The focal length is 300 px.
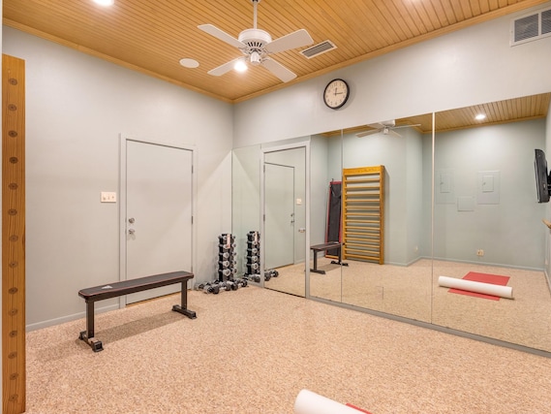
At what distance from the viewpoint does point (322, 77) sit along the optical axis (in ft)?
13.7

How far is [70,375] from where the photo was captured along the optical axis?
239 cm

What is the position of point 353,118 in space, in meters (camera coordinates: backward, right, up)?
(-3.86, 1.02, 1.14)

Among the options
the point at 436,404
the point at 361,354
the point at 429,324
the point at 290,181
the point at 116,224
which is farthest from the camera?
the point at 290,181

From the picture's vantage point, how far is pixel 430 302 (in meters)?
3.19

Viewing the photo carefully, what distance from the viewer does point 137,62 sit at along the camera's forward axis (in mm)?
3970

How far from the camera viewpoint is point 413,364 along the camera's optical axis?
245 centimetres

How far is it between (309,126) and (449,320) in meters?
2.96

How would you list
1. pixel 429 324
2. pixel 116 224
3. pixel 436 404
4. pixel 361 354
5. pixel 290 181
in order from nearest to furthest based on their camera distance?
pixel 436 404 < pixel 361 354 < pixel 429 324 < pixel 116 224 < pixel 290 181

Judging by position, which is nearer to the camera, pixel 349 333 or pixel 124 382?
pixel 124 382

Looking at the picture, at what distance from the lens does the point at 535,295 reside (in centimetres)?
278

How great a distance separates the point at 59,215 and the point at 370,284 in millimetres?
3670

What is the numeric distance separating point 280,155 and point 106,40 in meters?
2.59

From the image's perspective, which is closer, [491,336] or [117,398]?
[117,398]

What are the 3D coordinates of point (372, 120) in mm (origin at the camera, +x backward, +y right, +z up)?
(-3694, 1202, 1068)

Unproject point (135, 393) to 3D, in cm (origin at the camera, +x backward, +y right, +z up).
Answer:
(-215, -99, -131)

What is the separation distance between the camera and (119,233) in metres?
3.90

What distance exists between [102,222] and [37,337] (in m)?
1.33

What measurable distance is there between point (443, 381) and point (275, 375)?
4.12 ft

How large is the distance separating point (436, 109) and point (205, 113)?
338 cm

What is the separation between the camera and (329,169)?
4.03 meters

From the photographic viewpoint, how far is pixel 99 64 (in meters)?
3.74

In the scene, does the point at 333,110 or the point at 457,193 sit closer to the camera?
the point at 457,193
